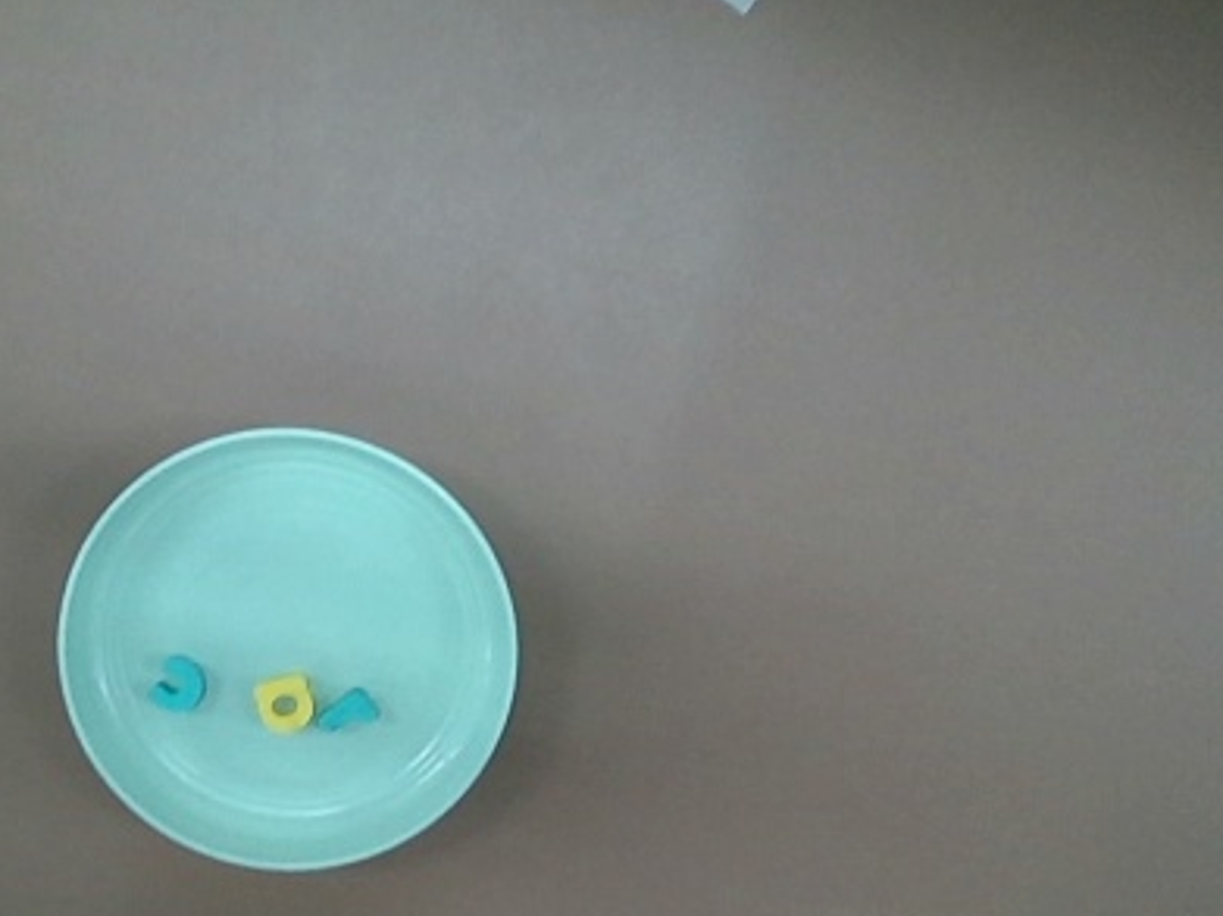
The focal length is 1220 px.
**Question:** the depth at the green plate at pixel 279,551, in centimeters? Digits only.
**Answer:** 53.9

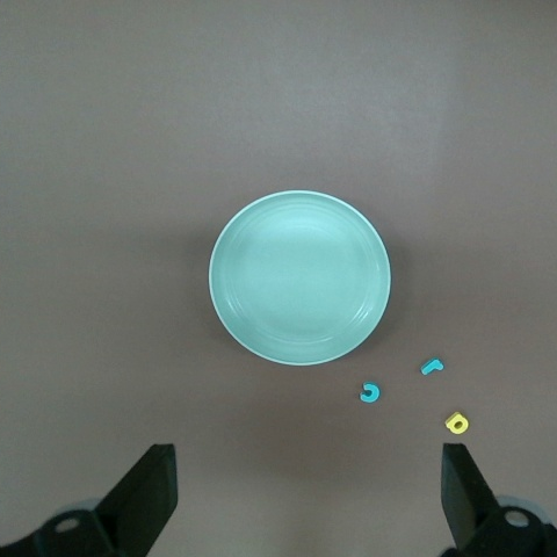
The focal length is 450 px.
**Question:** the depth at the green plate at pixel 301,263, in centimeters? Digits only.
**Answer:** 51.0

